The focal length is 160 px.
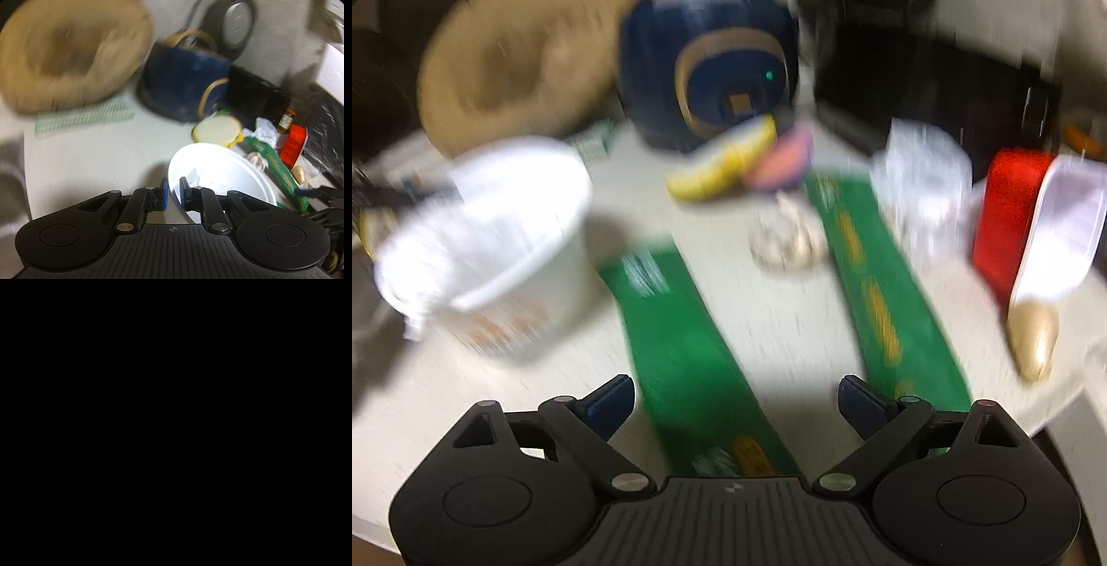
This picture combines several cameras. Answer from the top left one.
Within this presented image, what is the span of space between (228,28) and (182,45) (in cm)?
32.2

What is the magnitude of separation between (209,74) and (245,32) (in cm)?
45.4

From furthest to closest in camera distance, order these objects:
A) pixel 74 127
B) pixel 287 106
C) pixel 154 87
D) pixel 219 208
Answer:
pixel 287 106 → pixel 154 87 → pixel 74 127 → pixel 219 208

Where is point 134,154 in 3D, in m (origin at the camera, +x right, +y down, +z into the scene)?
(-0.068, 0.022, 0.284)

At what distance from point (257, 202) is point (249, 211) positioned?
0.55 inches

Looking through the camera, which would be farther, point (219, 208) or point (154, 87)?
point (154, 87)

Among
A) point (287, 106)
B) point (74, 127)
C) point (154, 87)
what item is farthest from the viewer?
point (287, 106)

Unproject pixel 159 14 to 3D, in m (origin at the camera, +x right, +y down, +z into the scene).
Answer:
(-0.040, -0.388, 0.377)

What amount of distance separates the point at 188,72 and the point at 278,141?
33.9 cm

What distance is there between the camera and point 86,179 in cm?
21.4

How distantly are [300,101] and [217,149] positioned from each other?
26.36 inches

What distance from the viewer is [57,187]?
0.18 m

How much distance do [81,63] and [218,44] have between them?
0.45m

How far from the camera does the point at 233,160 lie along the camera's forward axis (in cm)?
21.1

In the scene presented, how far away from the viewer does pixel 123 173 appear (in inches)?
9.60

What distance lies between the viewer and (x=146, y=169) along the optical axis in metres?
0.26

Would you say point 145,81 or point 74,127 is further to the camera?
point 145,81

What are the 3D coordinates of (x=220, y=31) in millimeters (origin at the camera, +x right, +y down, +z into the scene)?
(165, -382, 445)

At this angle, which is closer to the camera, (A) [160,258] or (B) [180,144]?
(A) [160,258]

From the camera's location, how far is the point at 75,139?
26.8 cm

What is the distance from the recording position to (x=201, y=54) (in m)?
0.29

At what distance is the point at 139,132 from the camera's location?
339 millimetres

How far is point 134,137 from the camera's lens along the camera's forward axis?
1.054ft
